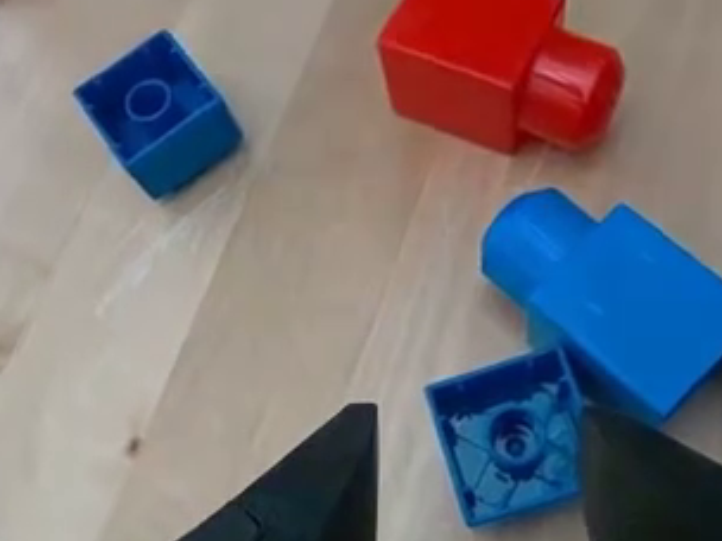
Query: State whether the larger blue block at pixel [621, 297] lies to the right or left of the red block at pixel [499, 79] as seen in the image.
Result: right
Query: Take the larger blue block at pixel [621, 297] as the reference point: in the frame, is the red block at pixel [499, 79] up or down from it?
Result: up
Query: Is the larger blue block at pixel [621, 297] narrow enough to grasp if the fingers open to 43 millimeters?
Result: yes
